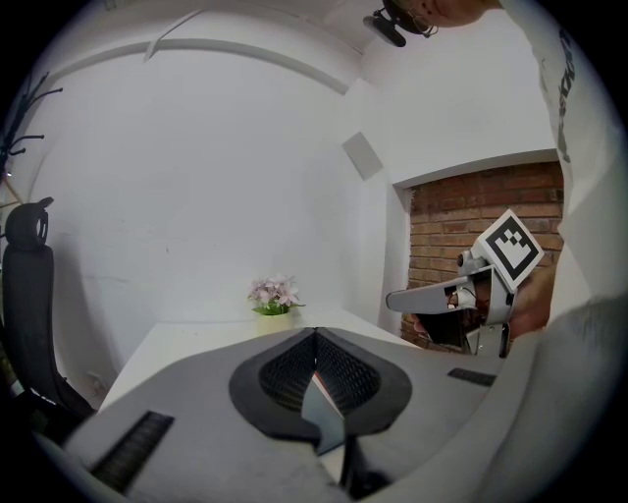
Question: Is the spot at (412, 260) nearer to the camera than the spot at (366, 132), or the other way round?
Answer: The spot at (366, 132).

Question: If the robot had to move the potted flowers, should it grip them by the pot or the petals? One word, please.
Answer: Pot

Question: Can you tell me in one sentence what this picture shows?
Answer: A fisheye view from a gripper facing a white table against a white wall, with a black chair on the left and a person on the right holding another device with a black-and-white square marker.

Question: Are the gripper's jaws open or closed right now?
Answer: Closed or nearly closed, tips together

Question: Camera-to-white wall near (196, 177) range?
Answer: Around 41.5 centimetres.

